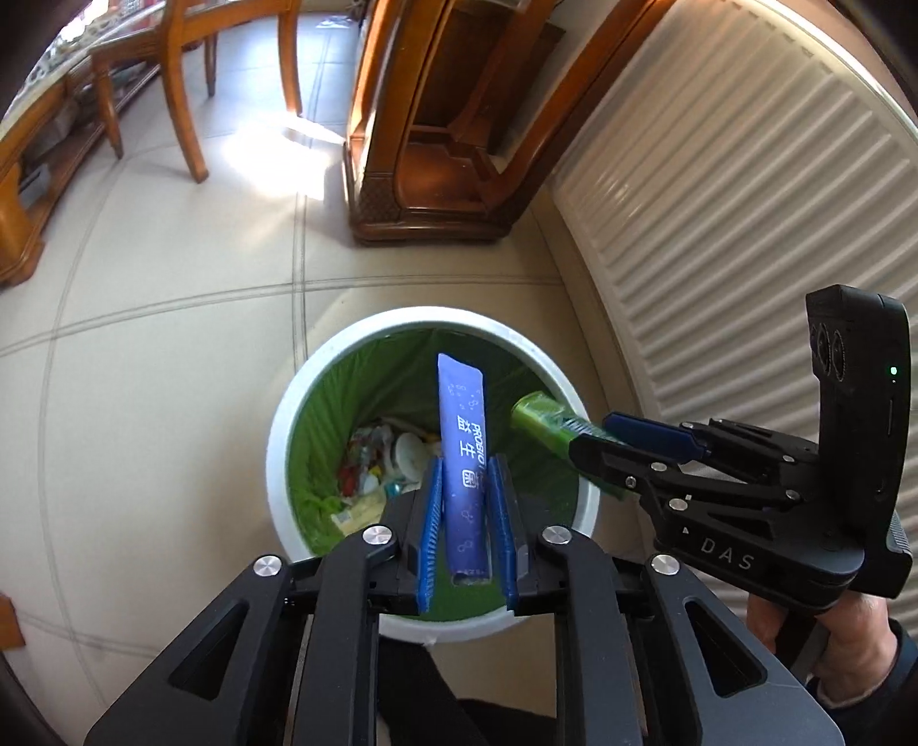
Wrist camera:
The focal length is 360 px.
<question>Given that the blue sachet won't move, must the bin at (287,414) go left or right to reach it?</question>
<answer>Right.</answer>
<question>Is the blue sachet too wide for fingers limited to a 0.03m opening? Write 1 for yes and 0 for no.</question>
<answer>0</answer>
<question>To get to the blue sachet, which way along the depth axis does the bin at (287,414) move, closer to the camera or farther from it?</question>
<answer>Closer.</answer>
